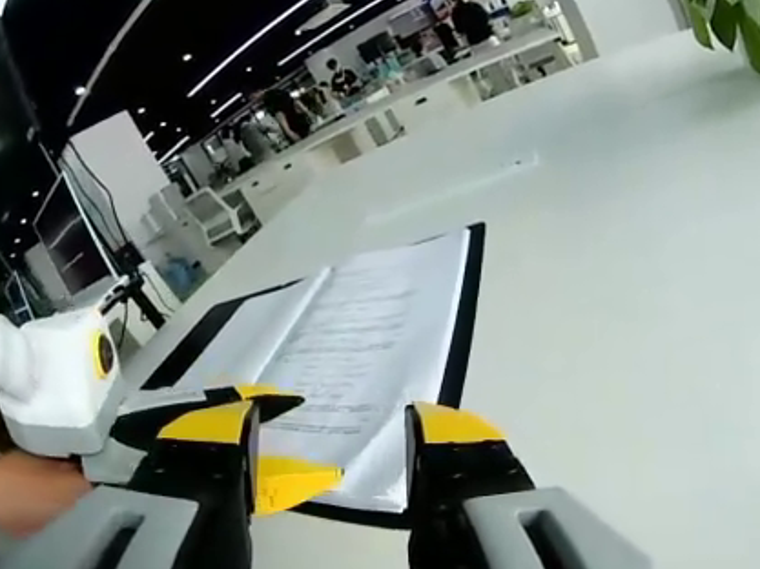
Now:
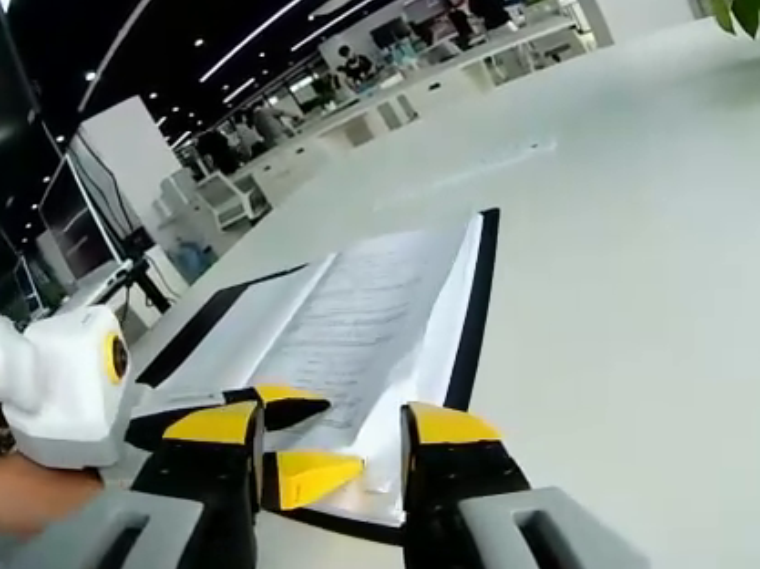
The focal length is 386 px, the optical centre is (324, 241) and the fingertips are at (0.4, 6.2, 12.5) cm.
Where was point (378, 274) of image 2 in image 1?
[371, 286]
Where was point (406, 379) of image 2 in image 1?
[402, 384]
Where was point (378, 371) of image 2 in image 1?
[374, 375]
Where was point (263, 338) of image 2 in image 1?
[263, 348]
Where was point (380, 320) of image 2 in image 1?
[374, 327]
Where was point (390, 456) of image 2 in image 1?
[393, 457]
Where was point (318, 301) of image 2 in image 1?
[314, 313]
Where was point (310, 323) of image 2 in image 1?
[308, 332]
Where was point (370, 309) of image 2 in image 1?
[365, 318]
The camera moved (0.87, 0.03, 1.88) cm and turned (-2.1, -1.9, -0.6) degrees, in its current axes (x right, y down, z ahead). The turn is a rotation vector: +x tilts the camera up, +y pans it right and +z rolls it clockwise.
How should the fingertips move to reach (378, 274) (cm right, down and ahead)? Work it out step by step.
Match in image 1: (371, 286)
Lens distortion: small
Without the rotation = (371, 286) rotated by (2.1, 1.9, 0.6) degrees = (383, 272)
Disparity in x = 383 - 378 = 5 px, too small to triangulate
Depth by eye: about 36.3 cm
Right of the camera = (x - centre x) * depth / focal length = (378 - 324) * 36.3 / 386 = 5.1 cm
Down from the camera = (y - centre y) * depth / focal length = (274 - 241) * 36.3 / 386 = 3.1 cm
Offset = (right, down, depth) - fingertips = (5.1, 3.1, 36.3) - (0.4, 6.2, 12.5) = (4.7, -3.1, 23.8) cm
Between the fingers? no
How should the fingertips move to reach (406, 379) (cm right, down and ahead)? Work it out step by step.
Match in image 1: (402, 384)
Lens distortion: small
Without the rotation = (402, 384) rotated by (2.1, 1.9, 0.6) degrees = (413, 370)
Disparity in y = 370 - 379 = -9 px, too small to triangulate
Depth by eye: about 22.2 cm
Right of the camera: about 5.0 cm
Down from the camera: about 8.4 cm
Offset = (right, down, depth) - fingertips = (5.0, 8.4, 22.2) - (0.4, 6.2, 12.5) = (4.6, 2.2, 9.7) cm
Between the fingers? no
